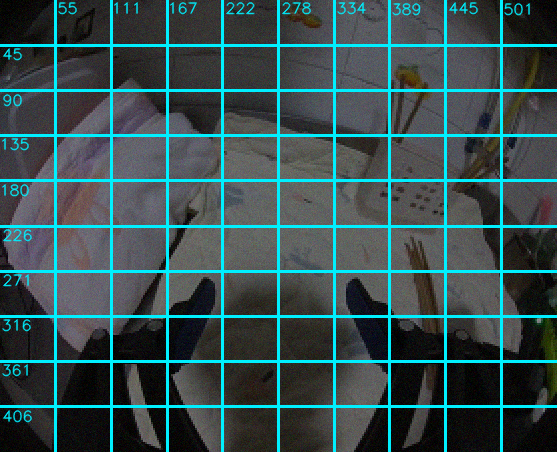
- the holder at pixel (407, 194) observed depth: 31.5cm.
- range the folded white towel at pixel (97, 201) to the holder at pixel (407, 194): 43.7cm.
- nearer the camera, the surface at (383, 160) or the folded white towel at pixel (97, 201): The folded white towel at pixel (97, 201).
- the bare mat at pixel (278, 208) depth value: 32.4cm.
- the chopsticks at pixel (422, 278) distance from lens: 26.5cm.
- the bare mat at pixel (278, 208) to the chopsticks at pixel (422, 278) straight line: 24.9cm.
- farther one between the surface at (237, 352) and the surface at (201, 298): The surface at (237, 352).
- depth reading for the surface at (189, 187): 26.8cm.
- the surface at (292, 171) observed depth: 39.9cm.
